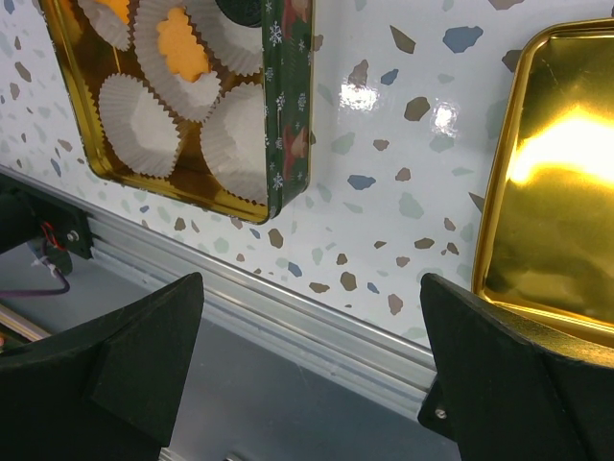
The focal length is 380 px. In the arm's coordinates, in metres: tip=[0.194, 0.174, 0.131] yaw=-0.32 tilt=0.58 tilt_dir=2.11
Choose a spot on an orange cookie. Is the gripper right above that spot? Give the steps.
Orange cookie: pixel (186, 57)
Where the gripper would land: (397, 179)
Gap right in the image ≈ -0.142 m
Gap up in the image ≈ 0.071 m
Image right, in the arm's axes = (cos(yaw), sin(yaw)) = (cos(-0.32), sin(-0.32)) = (0.949, -0.315)
Image up, in the arm's axes = (-sin(yaw), cos(yaw)) = (0.315, 0.949)
Move = gap right · image right + gap up · image up = -0.142 · (0.949, -0.315) + 0.071 · (0.315, 0.949) = (-0.112, 0.112) m
New position = tip + move = (0.194, 0.174) + (-0.112, 0.112) = (0.082, 0.286) m
Length of the move = √((-0.112)² + 0.112²) = 0.158 m
Lined up (within 0.02 m)? 0.158 ≥ 0.02, so no
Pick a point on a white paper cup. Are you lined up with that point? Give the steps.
White paper cup: pixel (233, 146)
Where the gripper would land: (397, 179)
Gap right in the image ≈ -0.117 m
Gap up in the image ≈ 0.012 m
Image right, in the arm's axes = (cos(yaw), sin(yaw)) = (cos(-0.32), sin(-0.32)) = (0.949, -0.315)
Image up, in the arm's axes = (-sin(yaw), cos(yaw)) = (0.315, 0.949)
Move = gap right · image right + gap up · image up = -0.117 · (0.949, -0.315) + 0.012 · (0.315, 0.949) = (-0.107, 0.048) m
New position = tip + move = (0.194, 0.174) + (-0.107, 0.048) = (0.087, 0.222) m
Length of the move = √((-0.107)² + 0.048²) = 0.117 m
Lined up (within 0.02 m)? 0.117 ≥ 0.02, so no
